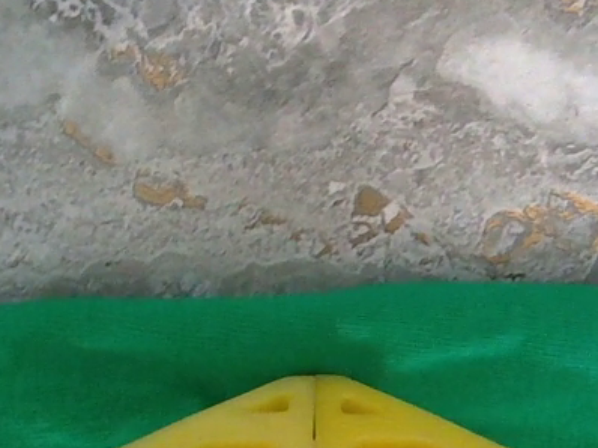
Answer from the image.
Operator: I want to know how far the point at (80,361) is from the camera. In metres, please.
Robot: approximately 0.090 metres
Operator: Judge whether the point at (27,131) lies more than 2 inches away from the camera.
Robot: yes
